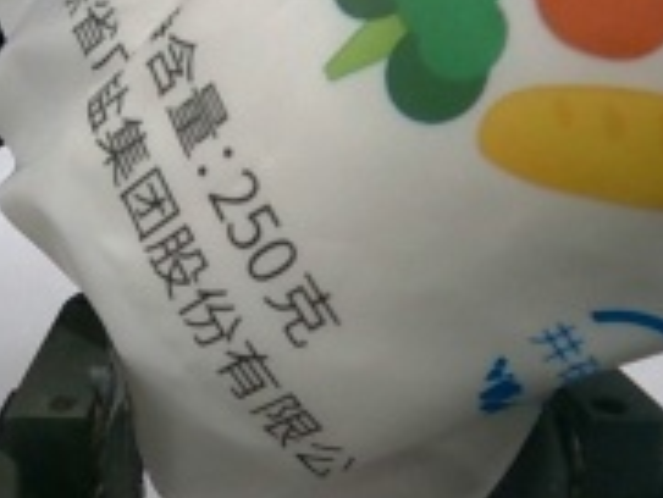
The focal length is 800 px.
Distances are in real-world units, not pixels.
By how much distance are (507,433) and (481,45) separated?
0.136 ft

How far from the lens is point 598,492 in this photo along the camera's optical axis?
7.9 cm

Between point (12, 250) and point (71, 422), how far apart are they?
27.0cm

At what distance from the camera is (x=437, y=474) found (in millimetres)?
88

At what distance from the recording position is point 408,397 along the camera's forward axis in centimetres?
7.7

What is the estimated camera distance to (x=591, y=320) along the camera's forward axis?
2.83 inches

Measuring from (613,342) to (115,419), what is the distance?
48 millimetres

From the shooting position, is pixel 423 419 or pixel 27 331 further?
pixel 27 331

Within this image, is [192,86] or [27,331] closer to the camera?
[192,86]

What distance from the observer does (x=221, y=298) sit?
77 mm

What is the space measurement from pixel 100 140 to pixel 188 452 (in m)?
0.04

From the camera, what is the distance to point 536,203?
0.07 metres

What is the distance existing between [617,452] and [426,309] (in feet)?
0.08

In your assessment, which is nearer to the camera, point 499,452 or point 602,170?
point 602,170

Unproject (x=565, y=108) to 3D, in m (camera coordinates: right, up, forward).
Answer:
(0.018, 0.011, 0.065)

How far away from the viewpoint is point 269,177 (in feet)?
0.24

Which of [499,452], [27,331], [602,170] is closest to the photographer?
[602,170]

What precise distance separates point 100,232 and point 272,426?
2.7 cm

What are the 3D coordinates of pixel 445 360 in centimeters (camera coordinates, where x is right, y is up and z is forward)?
(1.0, -1.0, 7.5)

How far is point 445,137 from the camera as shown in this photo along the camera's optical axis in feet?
0.23

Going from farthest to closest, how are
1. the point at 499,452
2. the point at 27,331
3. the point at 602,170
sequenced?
the point at 27,331
the point at 499,452
the point at 602,170

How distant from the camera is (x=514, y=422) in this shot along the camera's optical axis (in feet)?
0.28

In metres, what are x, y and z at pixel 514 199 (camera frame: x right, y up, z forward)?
(0.015, 0.004, 0.068)
